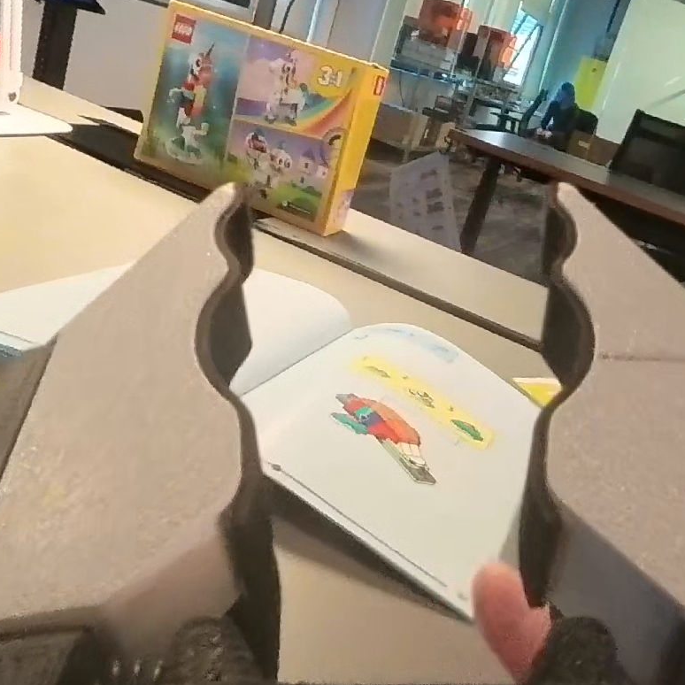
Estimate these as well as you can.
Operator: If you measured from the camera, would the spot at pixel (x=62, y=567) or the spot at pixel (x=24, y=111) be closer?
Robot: The closer one is the spot at pixel (x=62, y=567).
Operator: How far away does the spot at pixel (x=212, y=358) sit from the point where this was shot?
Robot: 98 mm, roughly.
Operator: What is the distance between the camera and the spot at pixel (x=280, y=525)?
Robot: 249 mm, roughly.
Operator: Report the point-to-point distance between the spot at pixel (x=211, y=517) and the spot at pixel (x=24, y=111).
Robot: Around 700 mm.
